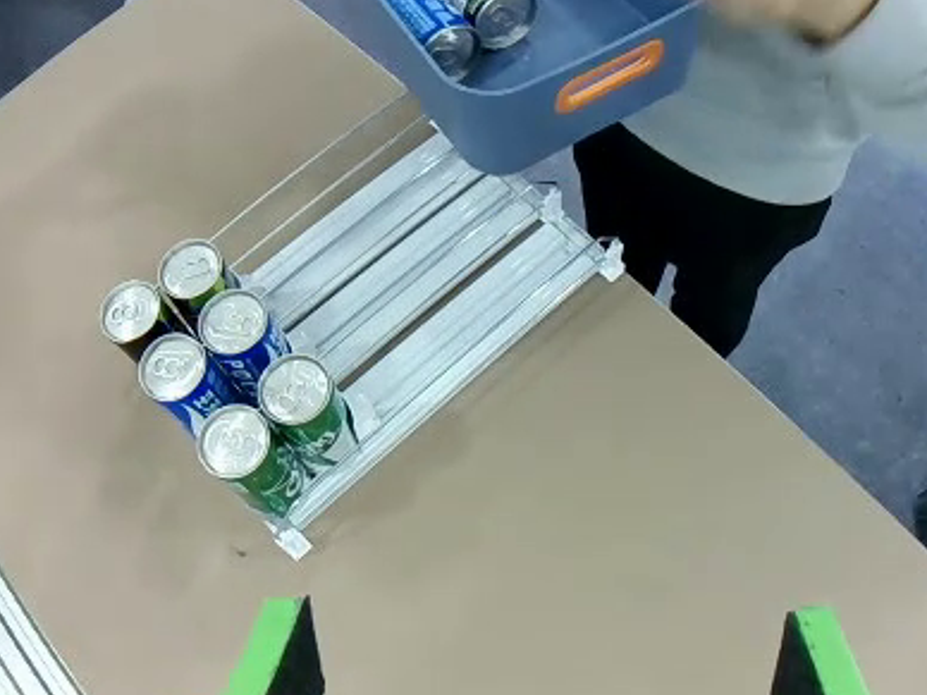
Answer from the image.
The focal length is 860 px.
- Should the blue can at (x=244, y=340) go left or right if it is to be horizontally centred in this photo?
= right
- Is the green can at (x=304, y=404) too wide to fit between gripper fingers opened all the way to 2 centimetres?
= yes
